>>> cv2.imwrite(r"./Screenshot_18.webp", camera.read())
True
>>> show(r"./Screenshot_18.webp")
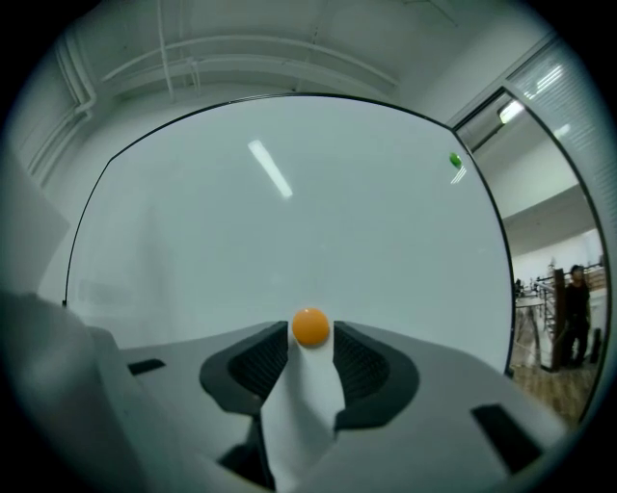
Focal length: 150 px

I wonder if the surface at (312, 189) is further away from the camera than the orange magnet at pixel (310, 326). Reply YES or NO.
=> YES
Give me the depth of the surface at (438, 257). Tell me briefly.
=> Looks like 5.1 in.
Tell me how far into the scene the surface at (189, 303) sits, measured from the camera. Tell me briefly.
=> 4.4 in, roughly.
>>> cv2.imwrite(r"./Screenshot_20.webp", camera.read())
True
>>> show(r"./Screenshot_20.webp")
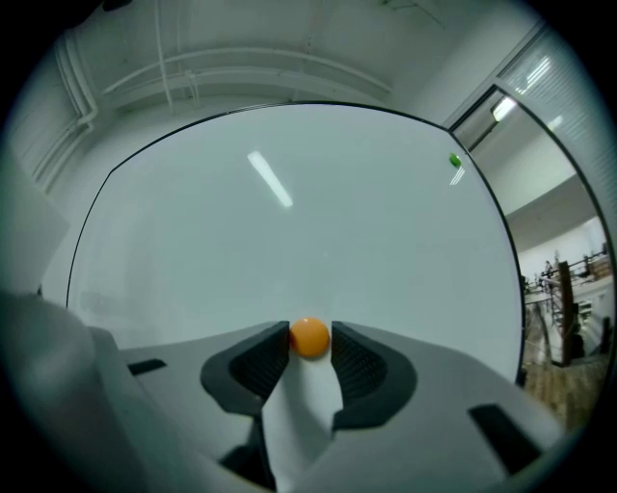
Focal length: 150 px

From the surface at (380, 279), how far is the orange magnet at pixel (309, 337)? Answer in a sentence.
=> I get 3.1 in.
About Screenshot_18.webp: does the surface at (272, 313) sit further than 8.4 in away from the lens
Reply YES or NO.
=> NO
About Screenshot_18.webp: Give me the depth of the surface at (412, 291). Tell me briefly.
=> Approximately 4.8 in.
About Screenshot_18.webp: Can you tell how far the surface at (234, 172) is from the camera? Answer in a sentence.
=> It's 6.1 in away.
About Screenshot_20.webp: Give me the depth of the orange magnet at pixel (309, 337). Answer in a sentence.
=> I'd say 4.0 in.
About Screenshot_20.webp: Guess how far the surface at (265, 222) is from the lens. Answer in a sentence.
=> It's 5.5 in away.
